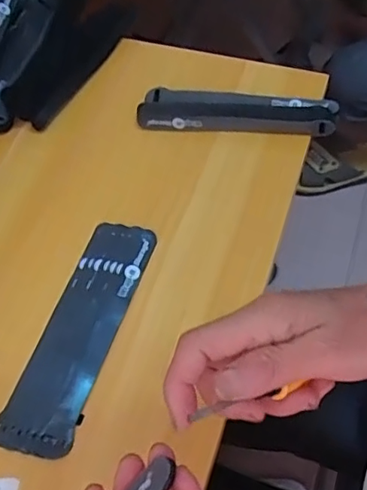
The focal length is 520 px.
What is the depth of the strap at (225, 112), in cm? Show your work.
Edges: (138, 107), (338, 118)
Physical span ≈ 20.8 cm
Span in the image = √((338 - 138)² + (118 - 107)²) = 200 px
Depth = focal length · physical span / span in the image = 520 · 20.8 / 200 = 54.1 cm
